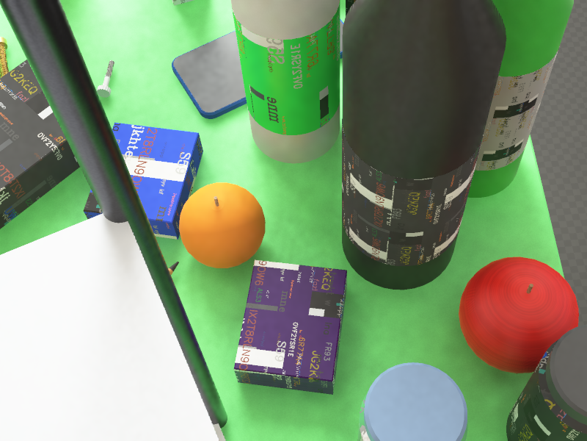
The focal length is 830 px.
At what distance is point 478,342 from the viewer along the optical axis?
555 millimetres

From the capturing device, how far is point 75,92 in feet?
0.849

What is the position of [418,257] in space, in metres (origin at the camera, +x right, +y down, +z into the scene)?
(0.088, 0.026, 0.582)

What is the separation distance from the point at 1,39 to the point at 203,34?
7.27 inches

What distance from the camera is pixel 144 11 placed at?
2.570 ft

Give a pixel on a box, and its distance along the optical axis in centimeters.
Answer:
(292,327), 58.5 centimeters

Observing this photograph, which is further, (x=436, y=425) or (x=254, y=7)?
(x=254, y=7)

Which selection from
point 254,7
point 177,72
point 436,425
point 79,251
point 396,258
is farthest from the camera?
point 177,72

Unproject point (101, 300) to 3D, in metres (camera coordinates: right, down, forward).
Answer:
(-0.072, 0.030, 0.311)

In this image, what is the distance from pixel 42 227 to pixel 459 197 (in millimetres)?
340

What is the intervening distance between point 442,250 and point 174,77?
0.301 metres

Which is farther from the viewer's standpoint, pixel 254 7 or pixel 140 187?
pixel 140 187

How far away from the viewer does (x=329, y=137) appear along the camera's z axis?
678 mm

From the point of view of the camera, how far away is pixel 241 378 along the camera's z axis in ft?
1.924

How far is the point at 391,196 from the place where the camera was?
0.514 meters

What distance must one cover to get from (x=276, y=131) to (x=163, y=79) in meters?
0.146

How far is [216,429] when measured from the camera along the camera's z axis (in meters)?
0.568

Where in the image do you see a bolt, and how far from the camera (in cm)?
(3, 57), 75.1 cm

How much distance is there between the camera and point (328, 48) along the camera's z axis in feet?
1.925
